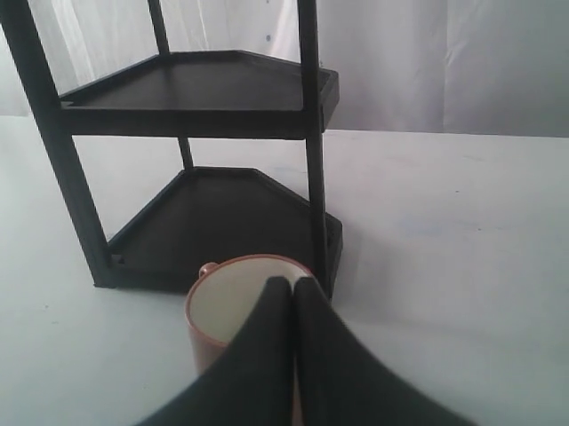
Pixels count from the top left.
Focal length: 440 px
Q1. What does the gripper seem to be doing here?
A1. It seems to be picking up or placing a mug near a black rack.

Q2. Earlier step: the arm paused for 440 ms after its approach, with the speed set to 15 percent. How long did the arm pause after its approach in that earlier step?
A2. 440 ms

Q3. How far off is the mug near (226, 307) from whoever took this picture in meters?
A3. 0.296

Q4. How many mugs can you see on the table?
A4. There is one mug.

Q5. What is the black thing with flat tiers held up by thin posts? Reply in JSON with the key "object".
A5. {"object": "shelf rack"}

